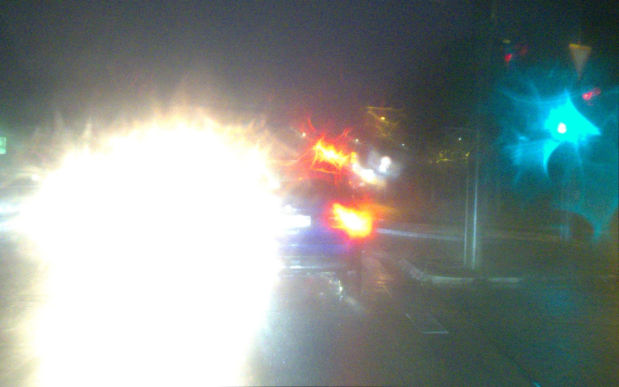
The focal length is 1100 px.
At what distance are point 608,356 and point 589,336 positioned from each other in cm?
107

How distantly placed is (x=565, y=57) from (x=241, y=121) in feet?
46.9

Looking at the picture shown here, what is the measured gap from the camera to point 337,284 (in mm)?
12383

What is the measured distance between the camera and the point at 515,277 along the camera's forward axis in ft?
52.0

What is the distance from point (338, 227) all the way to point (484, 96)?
17.0 ft

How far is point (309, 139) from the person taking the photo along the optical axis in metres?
12.4

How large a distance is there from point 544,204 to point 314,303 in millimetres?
32904

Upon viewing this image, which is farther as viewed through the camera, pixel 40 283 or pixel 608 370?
pixel 40 283

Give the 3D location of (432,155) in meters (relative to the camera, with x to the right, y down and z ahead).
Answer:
(7.40, -1.99, 65.45)

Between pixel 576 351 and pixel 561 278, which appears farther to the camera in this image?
pixel 561 278

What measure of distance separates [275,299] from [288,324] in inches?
35.5

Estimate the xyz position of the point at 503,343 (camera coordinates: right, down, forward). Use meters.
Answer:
(1.75, 1.37, 9.90)

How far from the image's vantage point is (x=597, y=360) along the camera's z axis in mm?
8979

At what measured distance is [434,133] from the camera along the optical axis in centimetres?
6548

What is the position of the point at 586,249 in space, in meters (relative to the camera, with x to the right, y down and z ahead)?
(5.86, 1.25, 23.18)

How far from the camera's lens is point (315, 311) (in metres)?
12.2

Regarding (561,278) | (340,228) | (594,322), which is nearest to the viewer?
(594,322)

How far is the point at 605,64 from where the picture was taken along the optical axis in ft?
80.8

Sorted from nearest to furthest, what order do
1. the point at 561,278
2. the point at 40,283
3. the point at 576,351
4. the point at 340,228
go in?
the point at 576,351 → the point at 340,228 → the point at 40,283 → the point at 561,278

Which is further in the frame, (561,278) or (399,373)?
(561,278)

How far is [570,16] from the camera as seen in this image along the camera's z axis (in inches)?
967

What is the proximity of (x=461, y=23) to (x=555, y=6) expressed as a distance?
333 inches

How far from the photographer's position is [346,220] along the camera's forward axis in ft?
40.6
